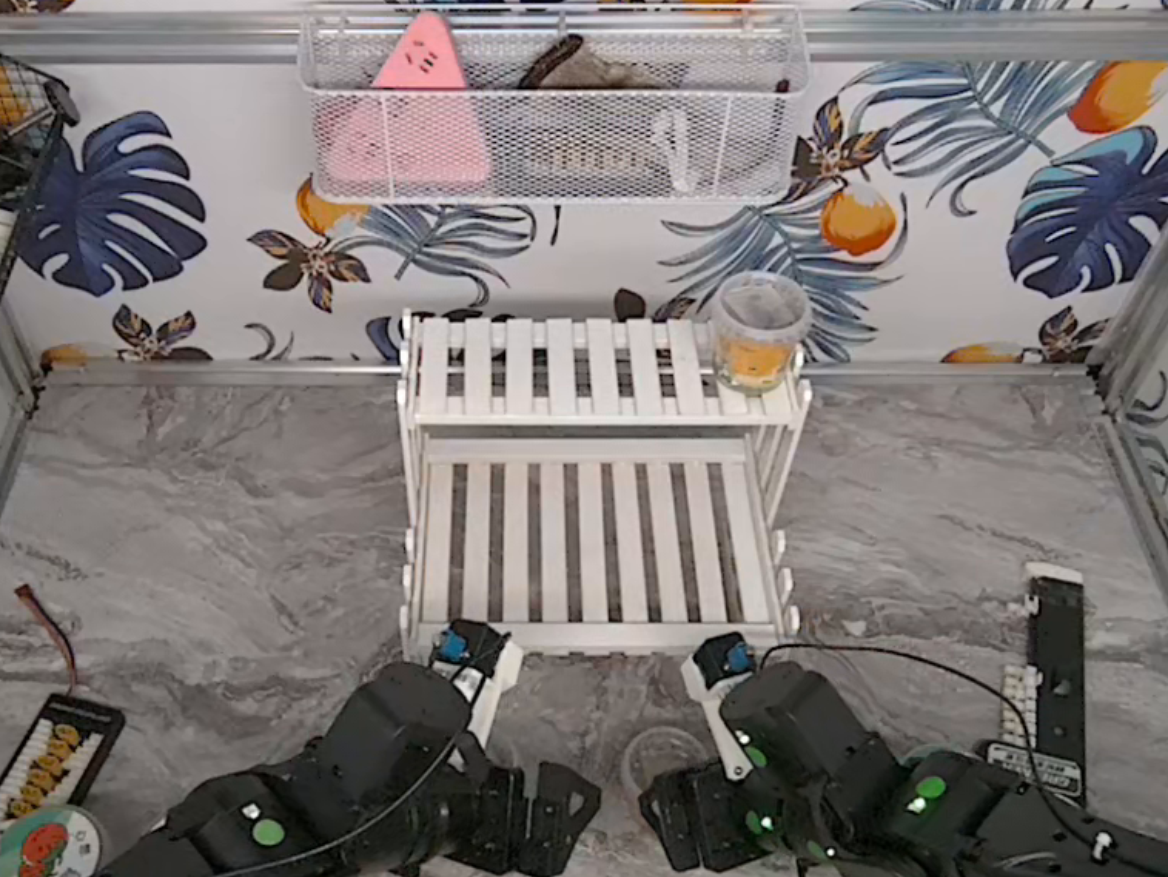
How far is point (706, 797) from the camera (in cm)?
75.4
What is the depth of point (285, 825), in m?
0.586
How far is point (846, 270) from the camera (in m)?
1.181
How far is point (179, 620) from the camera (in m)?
1.046
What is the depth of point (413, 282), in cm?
119.4
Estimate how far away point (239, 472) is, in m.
1.160
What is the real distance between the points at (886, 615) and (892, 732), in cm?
12.2
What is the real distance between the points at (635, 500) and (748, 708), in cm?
33.0
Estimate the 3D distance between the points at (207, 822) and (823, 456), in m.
0.791
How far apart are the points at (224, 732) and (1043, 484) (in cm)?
82.9
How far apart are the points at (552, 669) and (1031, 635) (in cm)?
43.0
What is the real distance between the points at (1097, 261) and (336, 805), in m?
0.986
